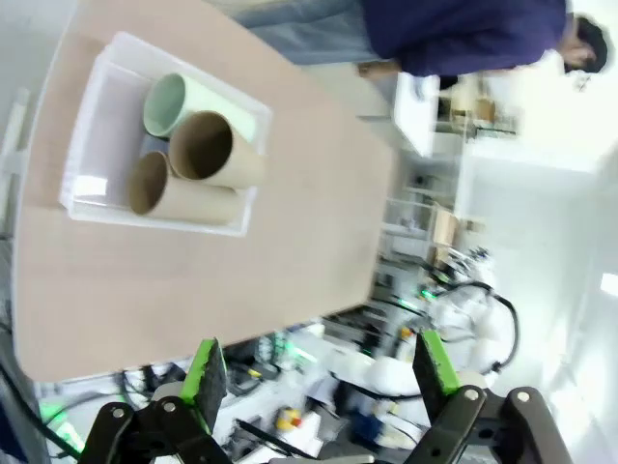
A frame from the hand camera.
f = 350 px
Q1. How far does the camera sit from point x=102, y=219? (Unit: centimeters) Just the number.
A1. 35

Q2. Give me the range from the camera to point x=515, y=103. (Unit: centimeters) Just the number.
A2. 417

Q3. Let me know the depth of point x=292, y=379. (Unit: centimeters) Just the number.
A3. 117

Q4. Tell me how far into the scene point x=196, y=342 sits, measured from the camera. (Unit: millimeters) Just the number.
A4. 589

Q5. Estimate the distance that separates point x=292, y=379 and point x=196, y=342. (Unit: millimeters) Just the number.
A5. 677

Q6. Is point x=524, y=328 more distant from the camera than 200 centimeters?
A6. yep

